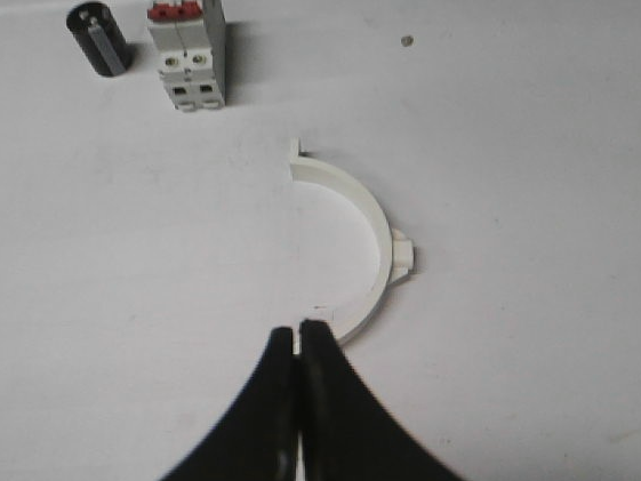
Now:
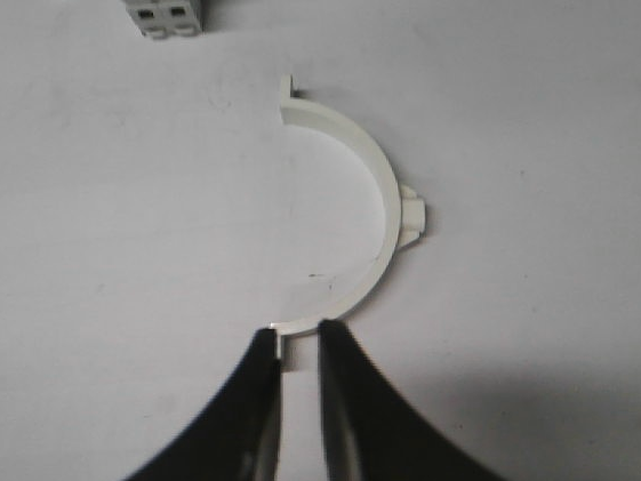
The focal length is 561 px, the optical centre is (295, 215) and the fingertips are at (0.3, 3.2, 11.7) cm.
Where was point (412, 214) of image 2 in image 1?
[402, 253]
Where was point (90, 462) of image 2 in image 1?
[120, 473]
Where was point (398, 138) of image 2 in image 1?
[390, 191]
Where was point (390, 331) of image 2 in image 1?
[384, 357]
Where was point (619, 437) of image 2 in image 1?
[591, 450]
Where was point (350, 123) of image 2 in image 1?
[349, 178]
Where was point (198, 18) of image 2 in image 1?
[222, 94]
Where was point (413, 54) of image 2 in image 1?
[402, 121]
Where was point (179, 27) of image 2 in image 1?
[207, 102]
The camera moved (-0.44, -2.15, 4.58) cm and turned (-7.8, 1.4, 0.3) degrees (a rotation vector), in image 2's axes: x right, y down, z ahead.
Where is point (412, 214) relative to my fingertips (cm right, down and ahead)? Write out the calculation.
In image 1: (402, 253)
Lens distortion: small
Corrected for the turn = (402, 253) rotated by (7.8, -1.4, -0.3) degrees = (388, 176)
Shift in y = 176 - 214 = -38 px
Pixels from centre = 176 - 215 = -39 px
Depth = (focal length * move down - pixels from centre * move ahead) / shift = (561 * (-2.15) - (-39) * 4.58) / (-38) = (-1206.15 - (-178.62)) / (-38) = -1027.53 / (-38) = 27.0 cm
Right of the camera = (x - centre x) * depth / focal length = (412 - 295) * 27.0 / 561 = 5.6 cm
Down from the camera = (y - centre y) * depth / focal length = (214 - 215) * 27.0 / 561 = 0.0 cm
From the fingertips = (right, down, depth) - fingertips = (5.6, 0.0, 27.0) - (0.3, 3.2, 11.7) = (5.3, -3.2, 15.3) cm
Between the fingers? no
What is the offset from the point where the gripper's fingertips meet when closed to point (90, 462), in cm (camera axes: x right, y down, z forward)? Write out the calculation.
In image 1: (120, 473)
Lens distortion: small
Corrected for the turn = (120, 473) rotated by (7.8, -1.4, -0.3) degrees = (115, 388)
Shift in y = 388 - 462 = -74 px
Pixels from centre = 388 - 215 = 173 px
Depth = (focal length * move down - pixels from centre * move ahead) / shift = (561 * (-2.15) - 173 * 4.58) / (-74) = (-1206.15 - 792.34) / (-74) = -1998.49 / (-74) = 27.0 cm
Right of the camera ≈ -9.7 cm
Down from the camera ≈ 11.7 cm
From the fingertips = (right, down, depth) - fingertips = (-9.7, 11.7, 27.0) - (0.3, 3.2, 11.7) = (-10.0, 8.5, 15.3) cm
Between the fingers? no
